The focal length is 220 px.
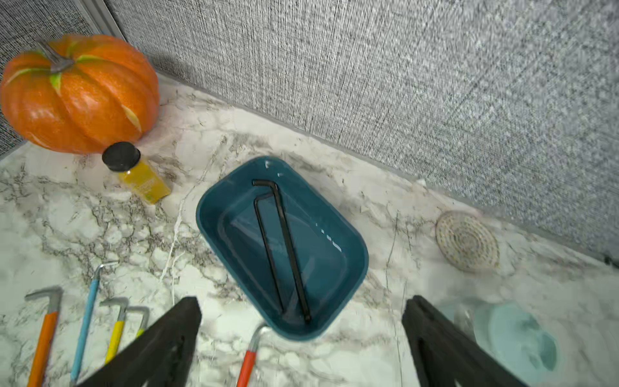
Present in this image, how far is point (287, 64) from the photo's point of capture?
15.61 inches

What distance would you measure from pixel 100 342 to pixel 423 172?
0.559 m

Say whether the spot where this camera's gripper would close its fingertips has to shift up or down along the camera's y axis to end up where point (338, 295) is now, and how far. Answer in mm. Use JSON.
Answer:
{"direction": "down", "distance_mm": 97}

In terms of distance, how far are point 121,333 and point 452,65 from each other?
1.826 ft

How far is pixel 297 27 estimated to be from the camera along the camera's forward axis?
346 millimetres

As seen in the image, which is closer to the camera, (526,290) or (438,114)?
(438,114)

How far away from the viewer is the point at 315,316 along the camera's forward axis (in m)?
0.318

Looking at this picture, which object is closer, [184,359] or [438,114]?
[184,359]

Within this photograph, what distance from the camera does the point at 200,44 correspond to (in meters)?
0.463

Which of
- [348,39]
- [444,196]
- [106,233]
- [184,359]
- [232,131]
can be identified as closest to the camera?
[184,359]

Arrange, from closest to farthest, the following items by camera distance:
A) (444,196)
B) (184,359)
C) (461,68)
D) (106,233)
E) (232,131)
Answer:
(184,359) → (461,68) → (106,233) → (444,196) → (232,131)

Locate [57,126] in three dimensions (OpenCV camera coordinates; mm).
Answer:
(-361, -86, 317)

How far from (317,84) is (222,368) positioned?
0.434 meters

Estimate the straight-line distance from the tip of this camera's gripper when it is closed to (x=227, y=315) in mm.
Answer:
273

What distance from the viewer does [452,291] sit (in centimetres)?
35.6

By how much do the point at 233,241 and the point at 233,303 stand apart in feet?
0.291

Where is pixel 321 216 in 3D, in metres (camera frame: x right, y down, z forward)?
(0.032, 0.043, 0.375)

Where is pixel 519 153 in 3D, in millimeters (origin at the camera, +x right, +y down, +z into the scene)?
(317, -49, 316)

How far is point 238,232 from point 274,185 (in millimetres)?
99

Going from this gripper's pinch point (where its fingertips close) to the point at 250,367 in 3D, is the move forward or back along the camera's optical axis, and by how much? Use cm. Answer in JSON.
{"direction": "forward", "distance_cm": 18.7}

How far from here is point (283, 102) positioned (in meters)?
0.458

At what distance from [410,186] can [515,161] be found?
16.3 cm

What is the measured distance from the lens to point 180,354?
84mm

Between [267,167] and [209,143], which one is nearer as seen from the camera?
[267,167]

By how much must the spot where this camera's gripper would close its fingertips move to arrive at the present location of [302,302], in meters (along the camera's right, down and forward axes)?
(-0.002, 0.105, 0.225)

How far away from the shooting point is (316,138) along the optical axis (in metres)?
0.480

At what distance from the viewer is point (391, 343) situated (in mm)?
311
